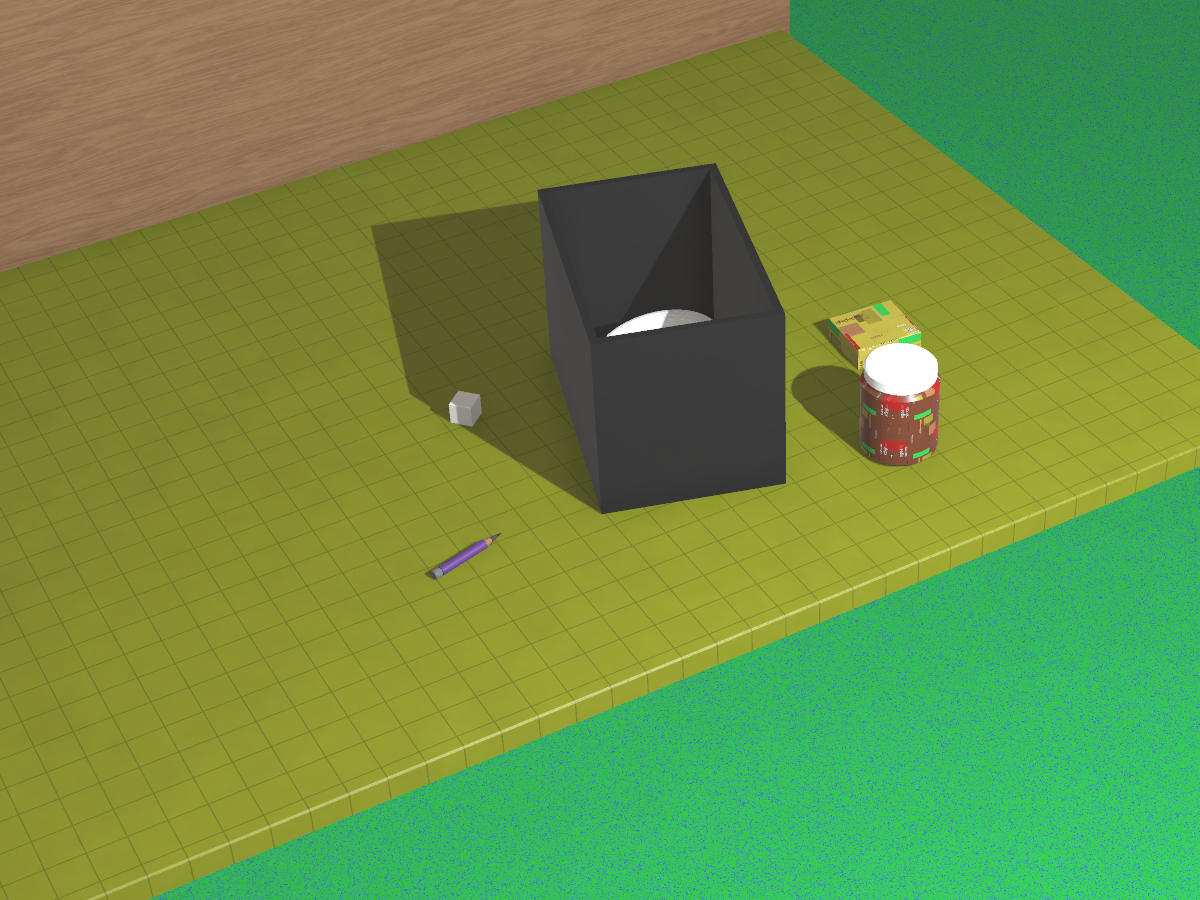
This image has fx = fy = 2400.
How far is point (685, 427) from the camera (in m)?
2.475
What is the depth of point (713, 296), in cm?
274.2
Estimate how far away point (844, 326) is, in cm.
272.0
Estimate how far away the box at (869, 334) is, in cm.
274.7
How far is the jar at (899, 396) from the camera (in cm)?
253.8
